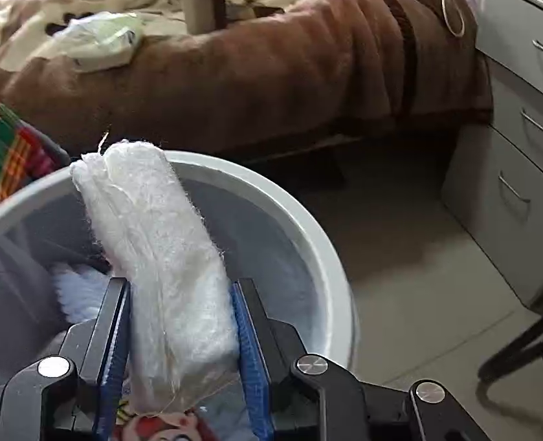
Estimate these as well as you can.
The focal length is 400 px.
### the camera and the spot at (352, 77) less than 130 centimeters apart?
Yes.

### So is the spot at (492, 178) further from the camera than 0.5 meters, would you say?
Yes.

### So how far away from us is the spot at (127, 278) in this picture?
Depth: 11.0 centimeters.

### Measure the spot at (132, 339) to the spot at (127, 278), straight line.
It comes to 1.9 centimeters.

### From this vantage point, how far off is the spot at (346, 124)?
About 68.1 centimeters from the camera.

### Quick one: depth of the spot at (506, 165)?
I'd estimate 71.5 centimeters.

